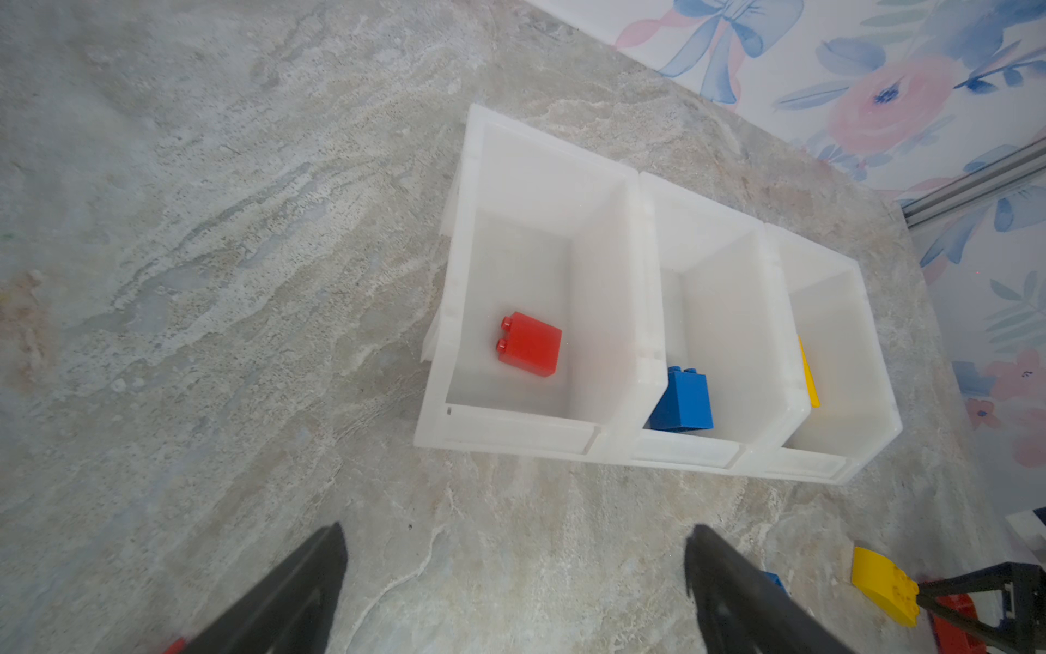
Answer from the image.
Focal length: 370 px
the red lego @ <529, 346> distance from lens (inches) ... 10
